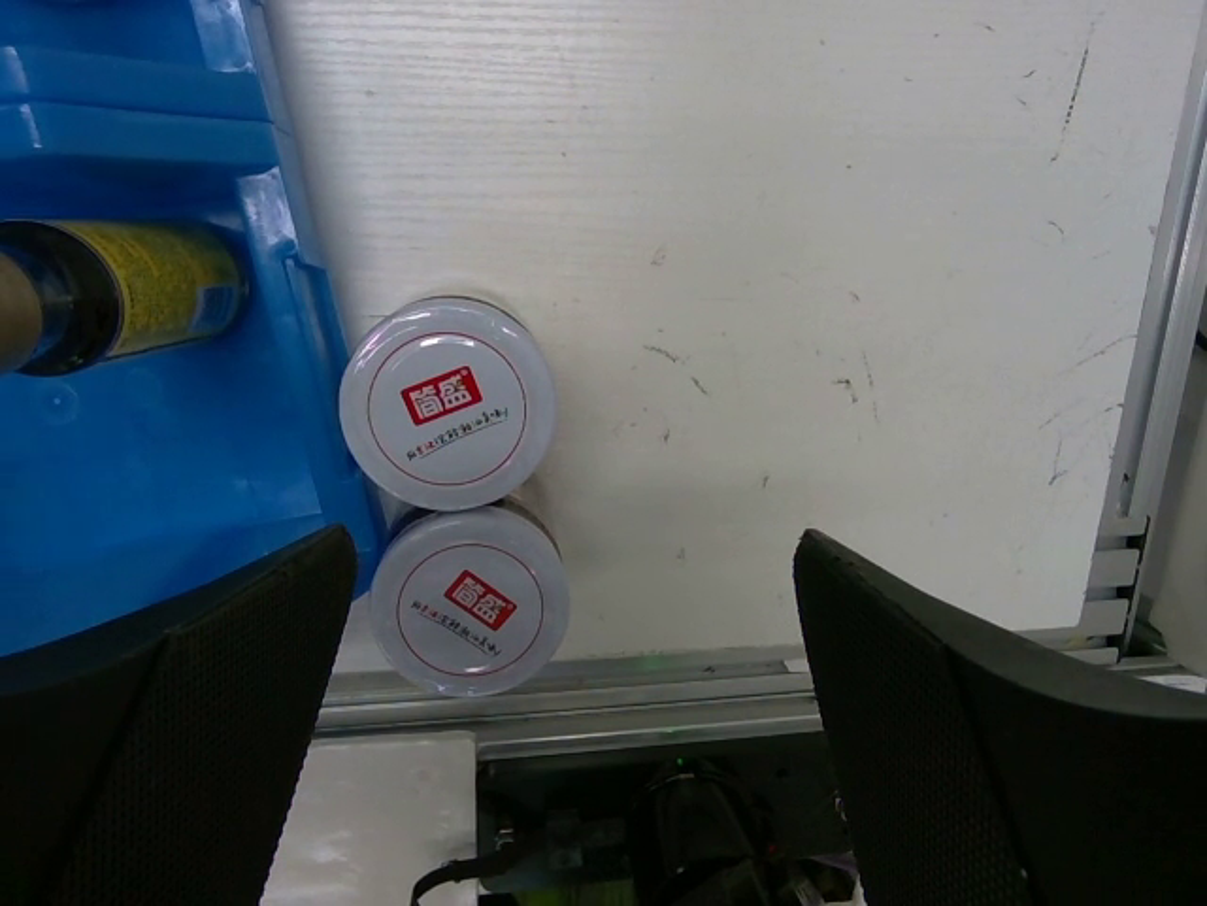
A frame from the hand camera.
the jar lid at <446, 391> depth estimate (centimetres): 20.9
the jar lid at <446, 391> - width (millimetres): 60
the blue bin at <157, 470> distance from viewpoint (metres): 0.289
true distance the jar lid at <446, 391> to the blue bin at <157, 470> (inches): 6.2
